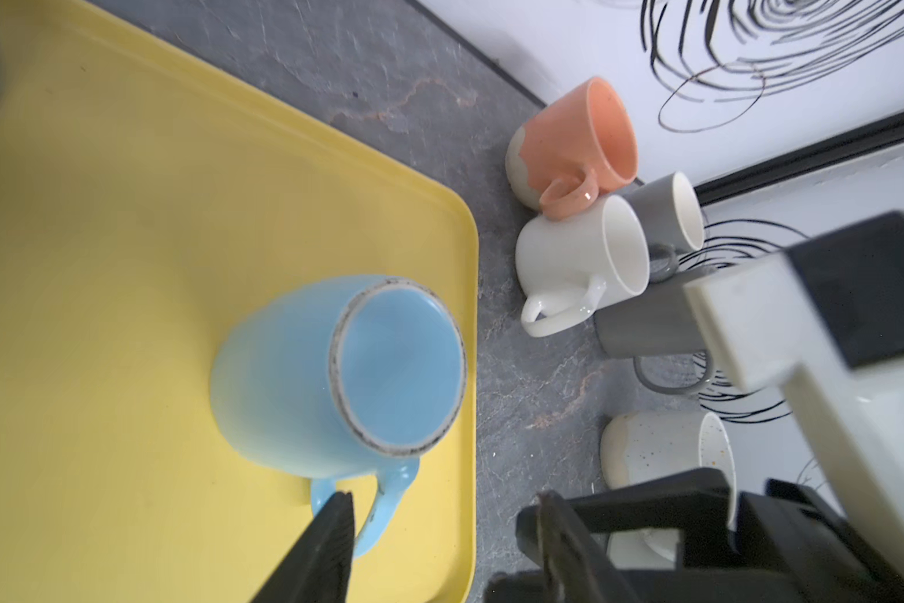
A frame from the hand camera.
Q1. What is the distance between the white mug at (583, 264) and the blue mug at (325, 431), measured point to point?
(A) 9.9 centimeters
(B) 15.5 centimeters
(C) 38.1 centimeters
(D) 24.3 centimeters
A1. (D) 24.3 centimeters

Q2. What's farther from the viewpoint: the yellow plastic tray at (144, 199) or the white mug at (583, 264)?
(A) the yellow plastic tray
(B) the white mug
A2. (B) the white mug

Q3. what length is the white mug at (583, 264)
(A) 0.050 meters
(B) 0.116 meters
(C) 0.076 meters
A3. (B) 0.116 meters

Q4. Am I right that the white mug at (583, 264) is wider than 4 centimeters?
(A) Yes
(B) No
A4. (A) Yes

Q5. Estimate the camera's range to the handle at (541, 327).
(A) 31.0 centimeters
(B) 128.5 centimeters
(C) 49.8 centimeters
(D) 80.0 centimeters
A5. (A) 31.0 centimeters

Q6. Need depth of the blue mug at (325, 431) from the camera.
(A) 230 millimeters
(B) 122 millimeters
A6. (B) 122 millimeters

